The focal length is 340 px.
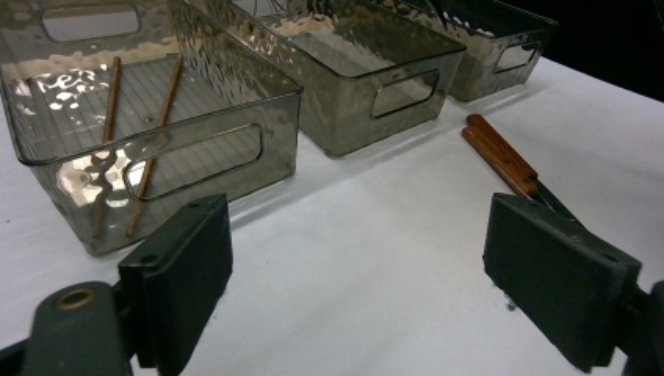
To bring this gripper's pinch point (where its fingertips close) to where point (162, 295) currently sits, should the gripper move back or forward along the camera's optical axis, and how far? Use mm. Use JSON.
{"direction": "back", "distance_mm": 51}

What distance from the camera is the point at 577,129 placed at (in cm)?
38.5

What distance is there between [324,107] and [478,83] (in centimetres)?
20.6

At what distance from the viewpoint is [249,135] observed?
303mm

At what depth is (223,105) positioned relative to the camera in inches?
13.18

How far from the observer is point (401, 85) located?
389 mm

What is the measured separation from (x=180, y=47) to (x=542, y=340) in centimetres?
43.4

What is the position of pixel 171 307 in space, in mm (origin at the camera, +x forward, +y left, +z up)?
(64, 30, -23)

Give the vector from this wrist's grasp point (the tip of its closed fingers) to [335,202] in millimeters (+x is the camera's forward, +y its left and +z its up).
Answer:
(146, 6, -5)

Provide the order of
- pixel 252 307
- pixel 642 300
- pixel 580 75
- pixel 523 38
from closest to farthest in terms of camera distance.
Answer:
1. pixel 642 300
2. pixel 252 307
3. pixel 523 38
4. pixel 580 75

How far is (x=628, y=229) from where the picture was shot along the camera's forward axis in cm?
27.2

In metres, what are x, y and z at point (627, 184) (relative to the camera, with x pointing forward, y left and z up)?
(0.317, -0.281, 0.003)

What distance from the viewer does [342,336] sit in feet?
0.607

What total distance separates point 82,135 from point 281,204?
0.182m

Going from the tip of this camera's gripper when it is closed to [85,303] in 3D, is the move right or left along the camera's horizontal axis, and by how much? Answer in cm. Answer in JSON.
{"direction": "left", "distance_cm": 5.3}

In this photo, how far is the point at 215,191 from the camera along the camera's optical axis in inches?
8.97

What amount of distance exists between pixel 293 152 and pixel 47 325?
20.8 cm

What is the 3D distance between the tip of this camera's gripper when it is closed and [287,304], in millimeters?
108

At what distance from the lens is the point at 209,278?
81 mm

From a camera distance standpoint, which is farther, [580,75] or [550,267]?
[580,75]

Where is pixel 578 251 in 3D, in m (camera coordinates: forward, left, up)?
(0.068, -0.050, -0.013)

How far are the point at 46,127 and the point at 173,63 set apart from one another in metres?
0.152

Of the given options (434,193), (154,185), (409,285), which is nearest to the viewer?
(409,285)

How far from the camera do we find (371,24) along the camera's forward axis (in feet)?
1.315

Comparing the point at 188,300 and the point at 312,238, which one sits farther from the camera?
the point at 312,238

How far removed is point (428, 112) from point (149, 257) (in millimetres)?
322

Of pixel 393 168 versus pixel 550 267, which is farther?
pixel 393 168
